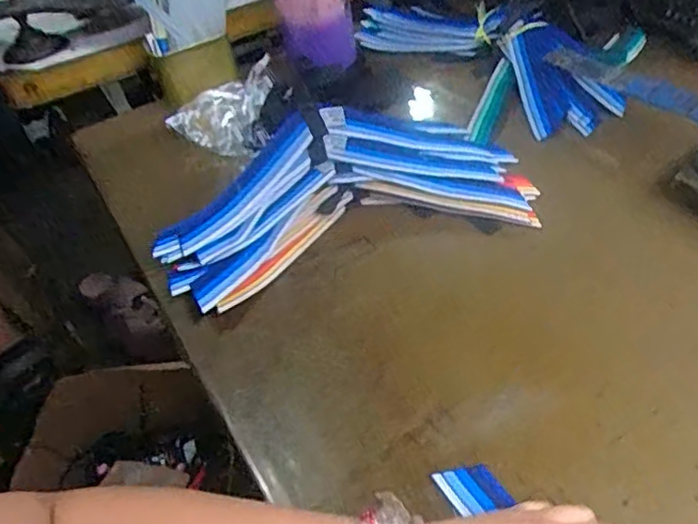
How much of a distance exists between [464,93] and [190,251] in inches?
16.99

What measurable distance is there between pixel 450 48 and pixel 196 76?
35.2 centimetres

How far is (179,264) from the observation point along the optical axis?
0.56 metres

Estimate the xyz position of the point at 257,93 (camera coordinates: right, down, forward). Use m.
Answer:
(-0.114, -0.211, 0.770)

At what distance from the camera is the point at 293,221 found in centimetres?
61.1

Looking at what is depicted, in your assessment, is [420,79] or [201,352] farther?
[420,79]

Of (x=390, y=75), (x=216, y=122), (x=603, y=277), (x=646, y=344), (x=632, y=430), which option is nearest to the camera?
(x=632, y=430)

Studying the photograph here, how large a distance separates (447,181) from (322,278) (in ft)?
0.54

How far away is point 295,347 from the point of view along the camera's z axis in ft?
1.68

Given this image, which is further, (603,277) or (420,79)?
(420,79)

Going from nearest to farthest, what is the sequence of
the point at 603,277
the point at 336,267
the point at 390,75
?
the point at 603,277 → the point at 336,267 → the point at 390,75

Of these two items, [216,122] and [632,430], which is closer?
[632,430]

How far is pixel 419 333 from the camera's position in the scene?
0.50 metres

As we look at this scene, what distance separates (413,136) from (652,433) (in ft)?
1.24

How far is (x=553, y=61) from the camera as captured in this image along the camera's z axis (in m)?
0.72

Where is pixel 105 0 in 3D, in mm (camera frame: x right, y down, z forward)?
(-303, -326, 779)

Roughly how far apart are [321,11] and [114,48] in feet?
0.85

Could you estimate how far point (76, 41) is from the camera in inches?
32.18

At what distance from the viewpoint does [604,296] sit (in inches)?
19.53

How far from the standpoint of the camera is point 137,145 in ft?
2.56

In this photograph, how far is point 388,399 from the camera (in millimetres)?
465

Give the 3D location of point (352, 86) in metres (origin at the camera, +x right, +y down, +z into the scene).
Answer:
(0.005, -0.233, 0.806)

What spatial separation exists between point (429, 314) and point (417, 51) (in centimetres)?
48.9
